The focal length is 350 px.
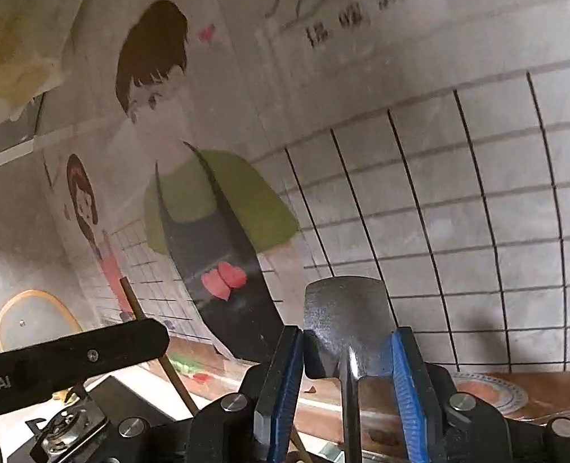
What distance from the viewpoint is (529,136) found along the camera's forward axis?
0.138m

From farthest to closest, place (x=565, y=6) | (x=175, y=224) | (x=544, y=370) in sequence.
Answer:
(x=175, y=224)
(x=544, y=370)
(x=565, y=6)

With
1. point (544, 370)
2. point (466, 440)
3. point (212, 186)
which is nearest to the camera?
point (466, 440)

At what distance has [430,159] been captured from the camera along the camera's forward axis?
179mm

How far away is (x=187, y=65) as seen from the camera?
0.275m

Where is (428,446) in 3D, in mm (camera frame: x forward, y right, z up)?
(61, 30, -48)

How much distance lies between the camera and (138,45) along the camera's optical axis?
12.33 inches

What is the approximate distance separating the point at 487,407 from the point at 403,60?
6.76 inches

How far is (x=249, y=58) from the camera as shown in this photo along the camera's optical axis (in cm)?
23.2

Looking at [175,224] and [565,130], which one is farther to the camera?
[175,224]

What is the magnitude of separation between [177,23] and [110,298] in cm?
64.0

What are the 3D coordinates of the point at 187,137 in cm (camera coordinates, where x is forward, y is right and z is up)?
(30.9, -9.3, 8.7)

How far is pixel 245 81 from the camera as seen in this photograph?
0.241 m

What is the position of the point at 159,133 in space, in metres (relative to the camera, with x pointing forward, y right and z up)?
(0.339, -0.135, 0.102)

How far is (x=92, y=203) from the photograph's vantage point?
1.864 feet

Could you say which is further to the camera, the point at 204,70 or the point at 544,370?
the point at 204,70

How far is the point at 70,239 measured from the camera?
0.804 meters

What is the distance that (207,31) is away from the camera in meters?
0.247

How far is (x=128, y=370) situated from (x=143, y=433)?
86.7 centimetres

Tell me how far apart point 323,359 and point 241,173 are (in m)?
0.193

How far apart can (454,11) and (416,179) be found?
0.100 m

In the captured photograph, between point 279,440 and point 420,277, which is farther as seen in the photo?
point 420,277

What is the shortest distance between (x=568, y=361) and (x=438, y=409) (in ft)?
0.578
